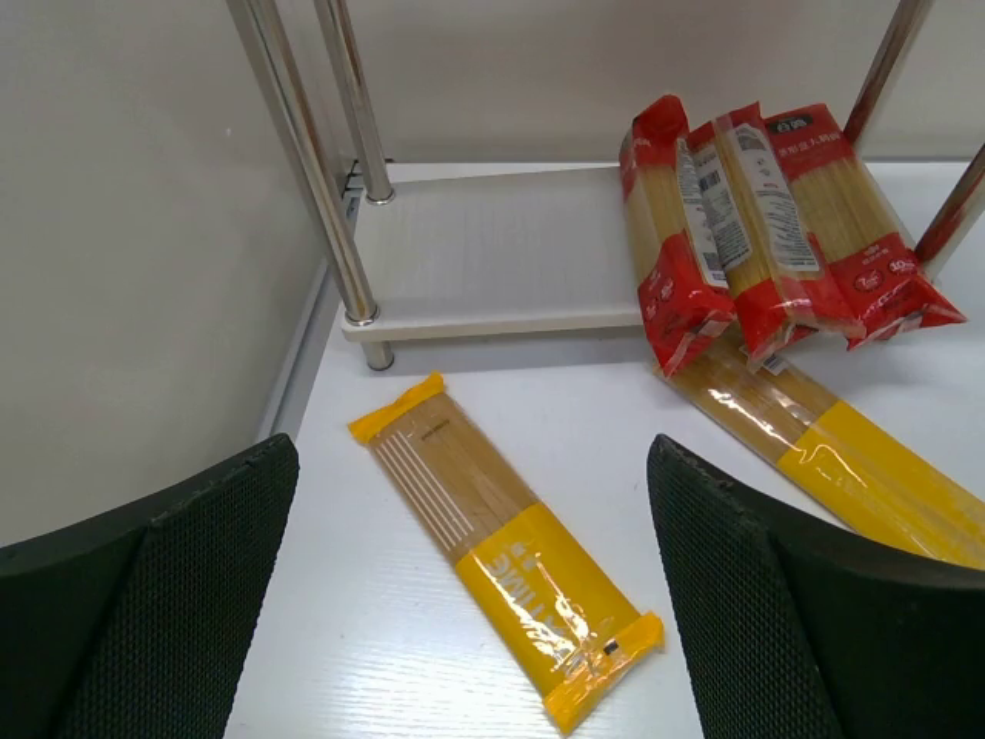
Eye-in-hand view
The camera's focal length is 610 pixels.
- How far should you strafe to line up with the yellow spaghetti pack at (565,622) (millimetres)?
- right: 54 millimetres
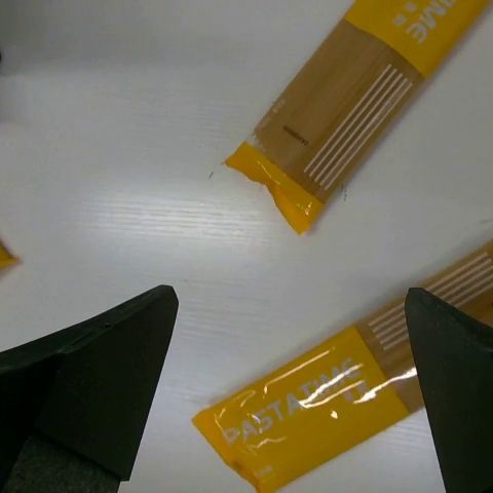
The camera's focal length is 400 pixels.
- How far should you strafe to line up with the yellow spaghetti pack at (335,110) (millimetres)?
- right: 29 millimetres
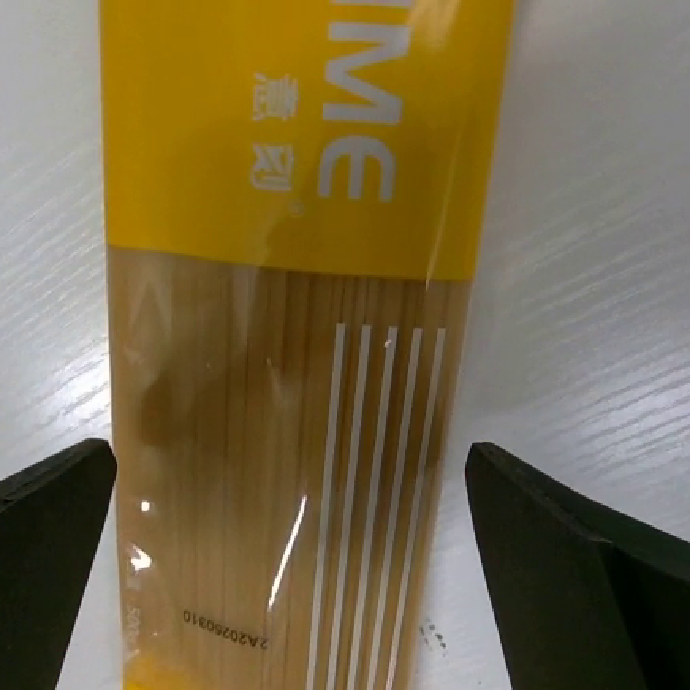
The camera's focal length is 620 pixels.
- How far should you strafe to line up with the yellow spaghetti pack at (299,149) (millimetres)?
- right: 3 millimetres
